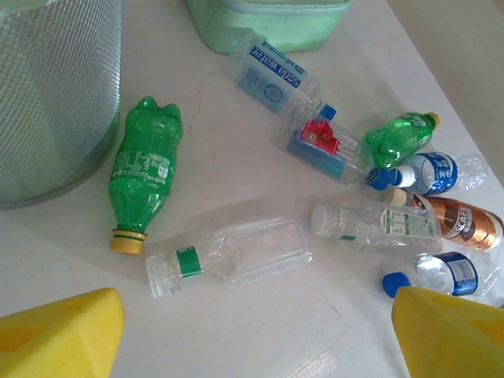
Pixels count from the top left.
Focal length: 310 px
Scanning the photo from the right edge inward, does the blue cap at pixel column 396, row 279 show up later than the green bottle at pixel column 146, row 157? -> no
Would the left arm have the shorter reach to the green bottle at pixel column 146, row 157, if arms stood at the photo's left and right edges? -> yes
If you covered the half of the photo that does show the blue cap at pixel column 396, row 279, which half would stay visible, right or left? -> left
